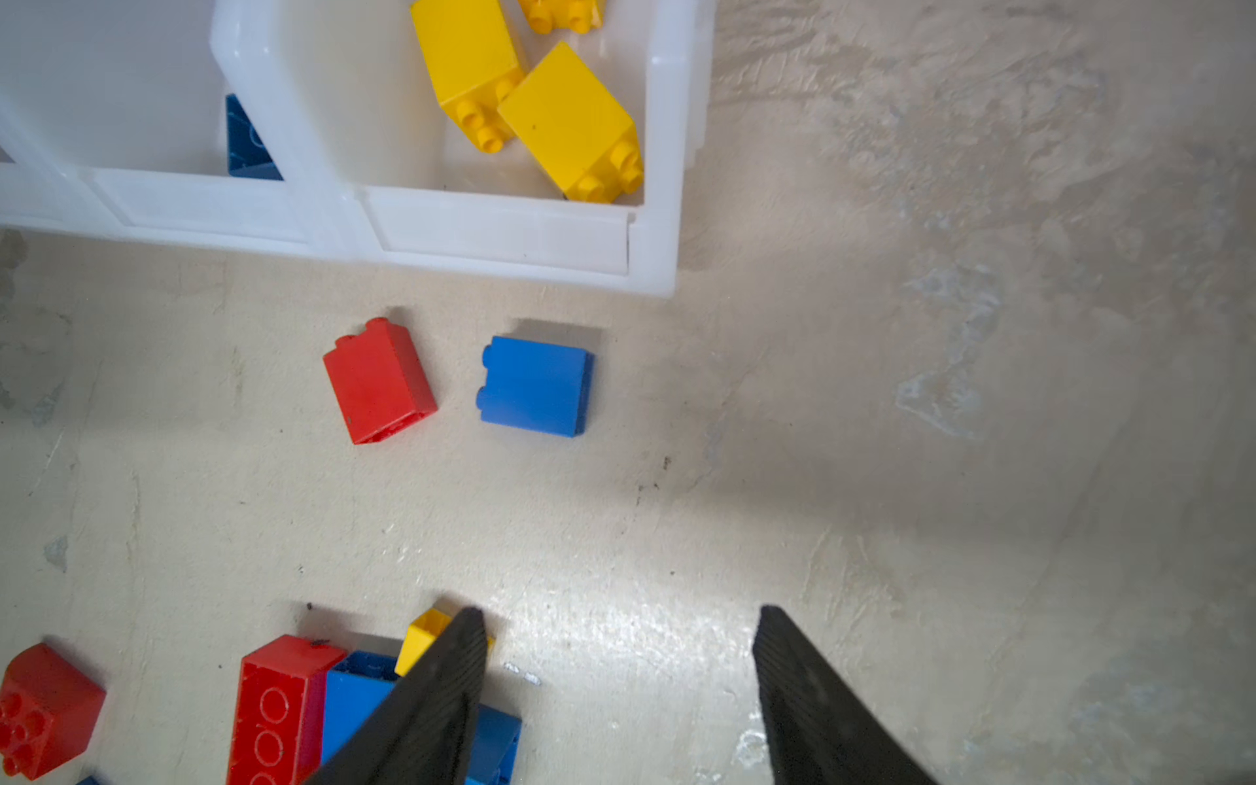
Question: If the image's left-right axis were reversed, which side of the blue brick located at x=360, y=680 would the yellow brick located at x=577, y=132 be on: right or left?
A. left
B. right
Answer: A.

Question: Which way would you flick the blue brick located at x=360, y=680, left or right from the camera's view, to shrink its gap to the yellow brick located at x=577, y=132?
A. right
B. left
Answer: A.

